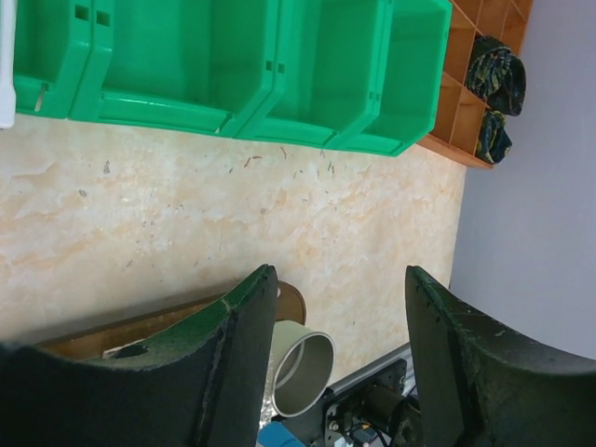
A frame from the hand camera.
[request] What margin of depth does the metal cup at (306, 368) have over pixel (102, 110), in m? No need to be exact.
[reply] 0.12
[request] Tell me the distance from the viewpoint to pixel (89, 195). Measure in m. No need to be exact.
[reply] 0.32
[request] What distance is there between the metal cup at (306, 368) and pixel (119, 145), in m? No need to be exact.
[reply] 0.26
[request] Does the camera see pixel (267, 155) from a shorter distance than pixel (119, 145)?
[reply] no
